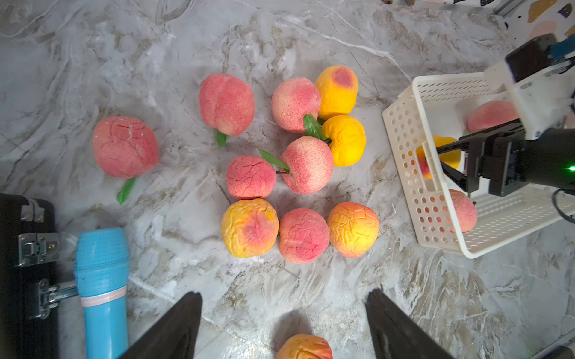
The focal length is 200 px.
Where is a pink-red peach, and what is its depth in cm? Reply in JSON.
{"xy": [250, 173], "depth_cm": 24.0}
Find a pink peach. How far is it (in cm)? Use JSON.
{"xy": [304, 231], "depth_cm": 23.8}
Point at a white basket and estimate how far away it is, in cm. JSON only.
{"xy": [432, 109], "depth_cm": 40.9}
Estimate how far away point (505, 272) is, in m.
0.40
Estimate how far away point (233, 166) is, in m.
0.25
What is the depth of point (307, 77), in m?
0.35
